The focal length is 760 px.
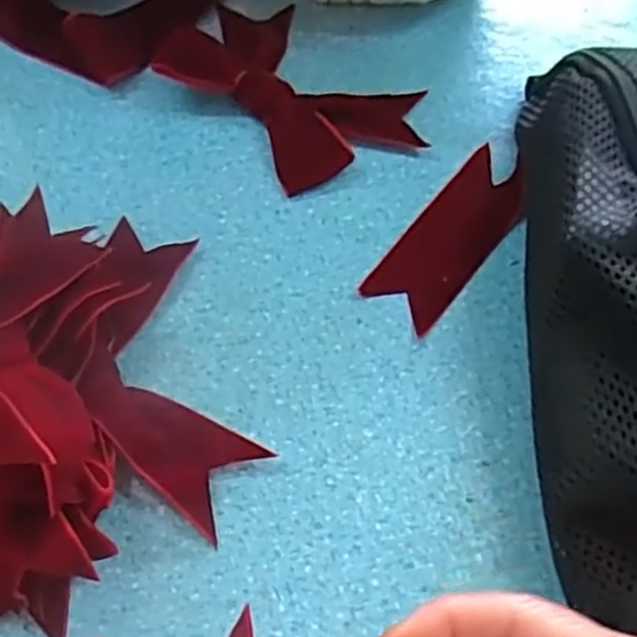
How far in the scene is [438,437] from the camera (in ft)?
1.079

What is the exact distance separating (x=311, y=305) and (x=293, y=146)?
0.089 meters

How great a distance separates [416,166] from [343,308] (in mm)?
92

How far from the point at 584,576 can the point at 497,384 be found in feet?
0.302

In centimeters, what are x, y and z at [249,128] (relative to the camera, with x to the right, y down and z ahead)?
(-3.7, -9.9, 40.1)

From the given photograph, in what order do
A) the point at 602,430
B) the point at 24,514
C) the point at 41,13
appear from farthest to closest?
the point at 41,13
the point at 602,430
the point at 24,514

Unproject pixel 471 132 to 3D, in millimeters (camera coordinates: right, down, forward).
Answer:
(79, -97, 412)

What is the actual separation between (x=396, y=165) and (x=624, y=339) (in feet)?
0.530

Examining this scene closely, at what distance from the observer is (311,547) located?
302 mm

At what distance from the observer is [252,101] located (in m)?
0.402

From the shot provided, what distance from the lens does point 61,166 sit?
38.5 cm

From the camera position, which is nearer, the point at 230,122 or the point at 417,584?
the point at 417,584

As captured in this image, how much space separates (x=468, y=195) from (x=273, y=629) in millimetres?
227

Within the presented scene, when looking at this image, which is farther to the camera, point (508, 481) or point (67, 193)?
point (67, 193)

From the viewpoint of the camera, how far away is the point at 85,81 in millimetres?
411

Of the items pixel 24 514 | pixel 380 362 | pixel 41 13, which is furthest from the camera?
pixel 41 13

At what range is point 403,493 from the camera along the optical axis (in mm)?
316

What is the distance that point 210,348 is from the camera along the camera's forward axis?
0.342 metres

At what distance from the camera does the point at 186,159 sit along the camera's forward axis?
1.288ft

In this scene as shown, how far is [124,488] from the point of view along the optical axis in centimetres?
30.5

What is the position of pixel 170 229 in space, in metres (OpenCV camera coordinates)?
(-0.073, -0.043, 0.371)

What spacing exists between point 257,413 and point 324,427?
0.098ft
